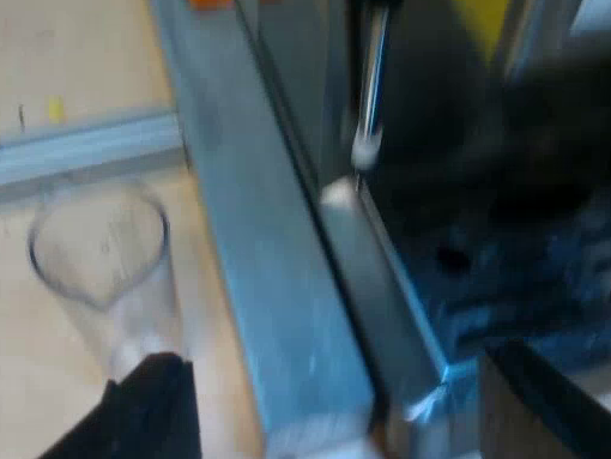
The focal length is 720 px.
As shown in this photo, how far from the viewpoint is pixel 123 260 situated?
405mm

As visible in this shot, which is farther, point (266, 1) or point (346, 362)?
point (266, 1)

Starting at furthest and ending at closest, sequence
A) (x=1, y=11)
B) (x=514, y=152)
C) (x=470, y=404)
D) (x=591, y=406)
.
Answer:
(x=1, y=11), (x=514, y=152), (x=470, y=404), (x=591, y=406)

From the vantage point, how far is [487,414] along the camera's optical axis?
0.383ft

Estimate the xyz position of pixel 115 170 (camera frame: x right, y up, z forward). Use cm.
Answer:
(-11.0, 3.4, 42.6)

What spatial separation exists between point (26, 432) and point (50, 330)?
0.054m

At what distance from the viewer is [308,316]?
0.333 metres

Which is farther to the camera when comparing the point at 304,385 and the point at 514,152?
the point at 514,152

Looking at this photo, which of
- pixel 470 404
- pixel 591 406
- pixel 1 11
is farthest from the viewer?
pixel 1 11

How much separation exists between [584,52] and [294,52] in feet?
0.689

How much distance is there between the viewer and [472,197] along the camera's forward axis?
1.203 ft

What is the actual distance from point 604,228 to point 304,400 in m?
0.173

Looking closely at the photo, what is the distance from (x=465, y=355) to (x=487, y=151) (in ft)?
0.389

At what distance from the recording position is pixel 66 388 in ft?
1.198

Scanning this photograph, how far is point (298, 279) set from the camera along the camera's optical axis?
34.4 centimetres

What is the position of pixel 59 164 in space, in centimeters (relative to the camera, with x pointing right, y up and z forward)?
(-13.7, 3.6, 41.2)

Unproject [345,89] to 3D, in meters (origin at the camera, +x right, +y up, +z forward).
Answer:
(0.018, 0.063, 0.328)

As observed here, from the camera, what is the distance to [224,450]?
0.350 m

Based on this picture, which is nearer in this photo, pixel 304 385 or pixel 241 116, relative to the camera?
pixel 304 385

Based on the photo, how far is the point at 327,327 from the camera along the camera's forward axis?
0.330 meters

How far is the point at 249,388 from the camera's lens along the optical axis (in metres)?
0.326

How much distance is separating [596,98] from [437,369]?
17.7cm

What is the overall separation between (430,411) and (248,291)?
0.099 m
